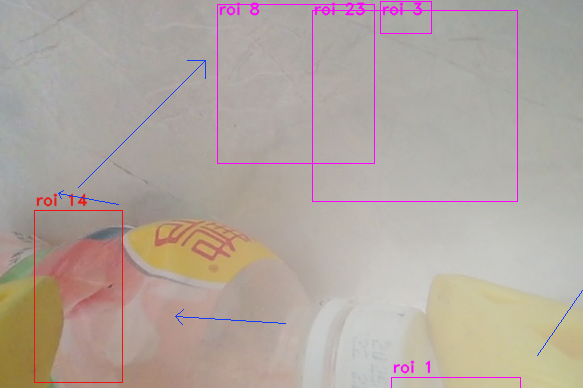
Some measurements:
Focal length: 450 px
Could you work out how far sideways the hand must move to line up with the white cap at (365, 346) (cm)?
2.2 centimeters to the right, more or less.
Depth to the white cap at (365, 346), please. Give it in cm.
It's about 8.0 centimeters away.
